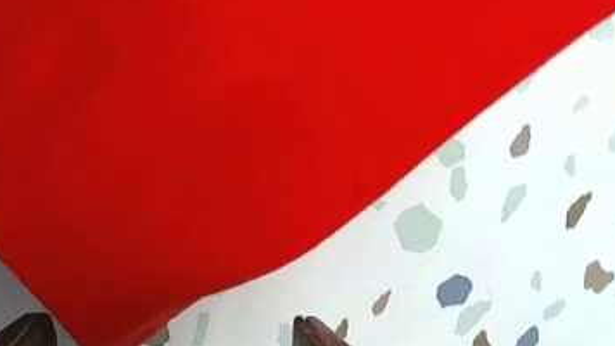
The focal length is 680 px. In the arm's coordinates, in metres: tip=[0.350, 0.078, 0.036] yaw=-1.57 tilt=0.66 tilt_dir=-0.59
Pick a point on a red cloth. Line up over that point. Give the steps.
Red cloth: pixel (159, 30)
Where the gripper would land: (136, 286)
Gap right in the image ≈ 0.008 m
Gap up in the image ≈ 0.062 m
Image right, in the arm's axes = (cos(yaw), sin(yaw)) = (cos(-1.57), sin(-1.57)) = (0.001, -1.000)
Image up, in the arm's axes = (-sin(yaw), cos(yaw)) = (1.000, 0.001)
Move = gap right × image right + gap up × image up = 0.008 × (0.001, -1.000) + 0.062 × (1.000, 0.001) = (0.062, -0.008) m
New position = tip + move = (0.350, 0.078) + (0.062, -0.008) = (0.412, 0.070) m
Length of the move = √(0.062² + (-0.008)²) = 0.063 m
Lined up before the move (within 0.02 m)? 0.063 ≥ 0.02, so no
